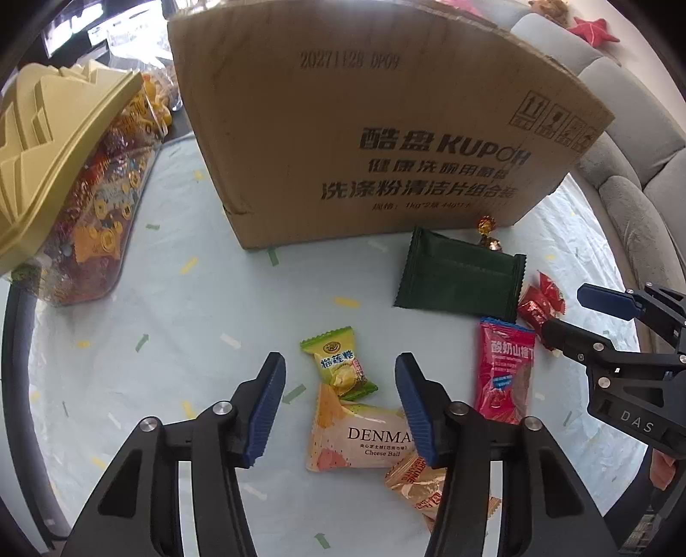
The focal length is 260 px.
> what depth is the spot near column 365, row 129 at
9.0 centimeters
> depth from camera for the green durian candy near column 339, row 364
13.8 centimeters
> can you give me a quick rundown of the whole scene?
a table with a pale, confetti-patterned cover holds a handful of wrapped snacks and candies, with a big cardboard box behind them and a clear container with a gold lid off to the left. black gripper jaws reach in from the bottom, and another gripper marked das comes in from the right. there's a grey sofa in the background.
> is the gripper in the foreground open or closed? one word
open
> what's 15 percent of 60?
it's 9
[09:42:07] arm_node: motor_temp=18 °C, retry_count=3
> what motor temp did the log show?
18 °c
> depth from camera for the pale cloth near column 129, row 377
12.9 centimeters
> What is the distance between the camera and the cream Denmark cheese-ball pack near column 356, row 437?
11.1 centimeters
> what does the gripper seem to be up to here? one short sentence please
it seems to be picking up or sorting wrapped snacks on a table.
